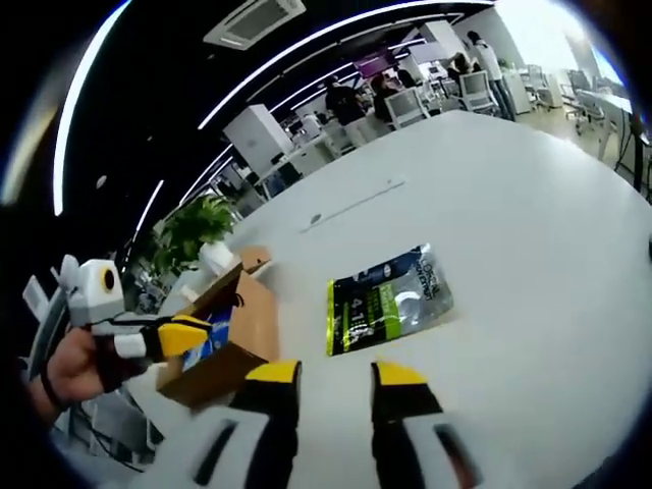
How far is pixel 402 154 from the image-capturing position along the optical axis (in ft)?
1.863

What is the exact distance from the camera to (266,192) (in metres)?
4.005

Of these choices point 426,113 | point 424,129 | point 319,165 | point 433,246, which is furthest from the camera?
point 319,165

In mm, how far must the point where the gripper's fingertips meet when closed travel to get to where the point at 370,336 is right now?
108

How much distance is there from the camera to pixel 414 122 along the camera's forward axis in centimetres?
209.6

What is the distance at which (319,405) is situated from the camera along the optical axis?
196 millimetres

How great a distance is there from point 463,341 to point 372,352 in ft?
0.314

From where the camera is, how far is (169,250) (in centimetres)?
59.8

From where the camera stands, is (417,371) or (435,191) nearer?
(417,371)

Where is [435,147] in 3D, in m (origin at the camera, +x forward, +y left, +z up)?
(0.489, -0.278, 0.320)

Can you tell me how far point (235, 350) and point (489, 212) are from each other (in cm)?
38.6

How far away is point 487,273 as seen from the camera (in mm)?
193

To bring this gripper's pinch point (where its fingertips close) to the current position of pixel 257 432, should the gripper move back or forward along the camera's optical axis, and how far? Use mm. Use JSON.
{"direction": "back", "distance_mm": 84}

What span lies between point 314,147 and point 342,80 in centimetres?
330.4

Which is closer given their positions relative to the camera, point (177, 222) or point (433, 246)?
point (433, 246)

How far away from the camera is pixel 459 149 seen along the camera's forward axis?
0.411 m

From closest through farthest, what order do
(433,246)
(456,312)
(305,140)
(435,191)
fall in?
(456,312)
(433,246)
(435,191)
(305,140)

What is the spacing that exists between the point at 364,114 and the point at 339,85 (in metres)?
0.519

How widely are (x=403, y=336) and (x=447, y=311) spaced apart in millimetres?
53

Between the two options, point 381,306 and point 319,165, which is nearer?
point 381,306

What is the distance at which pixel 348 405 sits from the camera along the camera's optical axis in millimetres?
181

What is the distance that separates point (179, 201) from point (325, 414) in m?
7.018

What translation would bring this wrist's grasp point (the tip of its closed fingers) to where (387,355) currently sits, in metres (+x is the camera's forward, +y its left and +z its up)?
(0.074, -0.042, -0.040)

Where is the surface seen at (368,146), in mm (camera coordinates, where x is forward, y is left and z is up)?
(867, -149, 527)

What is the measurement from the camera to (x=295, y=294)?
1.208 feet

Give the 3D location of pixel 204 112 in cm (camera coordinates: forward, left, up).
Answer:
(291.6, 263.4, 300.7)

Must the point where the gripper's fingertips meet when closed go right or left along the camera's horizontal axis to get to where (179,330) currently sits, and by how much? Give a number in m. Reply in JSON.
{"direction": "left", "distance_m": 0.152}
